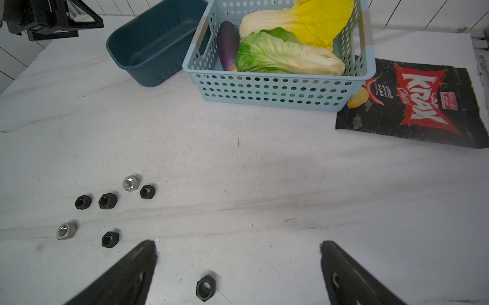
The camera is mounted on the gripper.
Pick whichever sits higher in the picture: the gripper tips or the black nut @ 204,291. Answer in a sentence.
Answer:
In the picture, the gripper tips appear higher than the black nut @ 204,291.
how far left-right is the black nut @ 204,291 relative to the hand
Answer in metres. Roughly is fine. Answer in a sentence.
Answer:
The lateral offset of the black nut @ 204,291 from the gripper fingertips is 0.05 metres left.
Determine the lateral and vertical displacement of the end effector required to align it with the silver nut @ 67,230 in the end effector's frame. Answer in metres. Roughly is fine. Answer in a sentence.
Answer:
The in-plane displacement from the gripper axis to the silver nut @ 67,230 amounts to 0.29 metres left and 0.15 metres down.
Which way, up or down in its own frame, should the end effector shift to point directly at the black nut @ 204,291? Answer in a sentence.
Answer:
To aim directly at the black nut @ 204,291, the end effector must shift, in its own frame, down.
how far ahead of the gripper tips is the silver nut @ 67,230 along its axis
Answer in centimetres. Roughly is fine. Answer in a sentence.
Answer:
Ignoring sideways offset, the silver nut @ 67,230 is ahead of the fingertips along the gripper's axis by 14 centimetres.
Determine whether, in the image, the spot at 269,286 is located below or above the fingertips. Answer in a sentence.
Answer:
The spot at 269,286 appears below the fingertips in the image.
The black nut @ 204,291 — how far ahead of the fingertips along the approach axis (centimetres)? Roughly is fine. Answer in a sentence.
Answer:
To be level with the black nut @ 204,291, the gripper must still advance 7 centimetres.
